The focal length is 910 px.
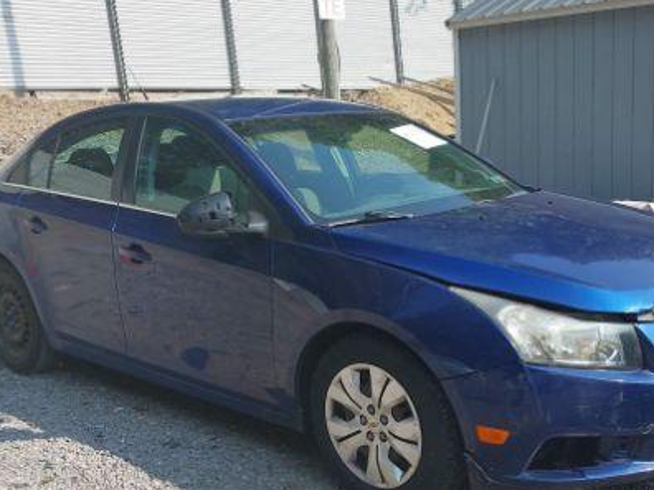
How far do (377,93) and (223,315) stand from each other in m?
16.9

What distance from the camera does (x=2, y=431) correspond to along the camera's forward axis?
4767 millimetres

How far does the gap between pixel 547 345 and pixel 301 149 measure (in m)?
1.71

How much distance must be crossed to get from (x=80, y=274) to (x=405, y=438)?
90.6 inches

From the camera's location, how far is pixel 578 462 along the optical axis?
3306 millimetres

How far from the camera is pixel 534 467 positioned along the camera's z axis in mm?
3291

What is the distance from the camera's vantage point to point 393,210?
4135 mm

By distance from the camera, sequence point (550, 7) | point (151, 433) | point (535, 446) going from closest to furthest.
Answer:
point (535, 446), point (151, 433), point (550, 7)

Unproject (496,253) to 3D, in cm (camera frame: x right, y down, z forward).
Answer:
(66, 3, 353)

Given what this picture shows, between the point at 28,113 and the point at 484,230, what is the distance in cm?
1125

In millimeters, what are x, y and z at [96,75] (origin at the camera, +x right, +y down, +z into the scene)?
(-3896, -2868, 15724)

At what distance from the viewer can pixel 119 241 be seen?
4.69 m

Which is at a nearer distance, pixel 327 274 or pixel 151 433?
pixel 327 274

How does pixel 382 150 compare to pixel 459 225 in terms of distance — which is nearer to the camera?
pixel 459 225

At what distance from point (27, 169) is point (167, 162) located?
4.54 feet

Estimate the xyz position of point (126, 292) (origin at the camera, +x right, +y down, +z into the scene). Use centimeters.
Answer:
(-103, 25, 468)

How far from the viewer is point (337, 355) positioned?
3.70 meters

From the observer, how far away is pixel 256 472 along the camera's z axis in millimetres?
4116

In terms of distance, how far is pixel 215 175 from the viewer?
4375 mm

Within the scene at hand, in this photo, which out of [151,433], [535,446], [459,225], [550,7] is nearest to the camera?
[535,446]

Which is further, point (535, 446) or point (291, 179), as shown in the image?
point (291, 179)

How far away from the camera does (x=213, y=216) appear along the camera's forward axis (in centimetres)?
399

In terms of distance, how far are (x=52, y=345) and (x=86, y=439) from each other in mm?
966
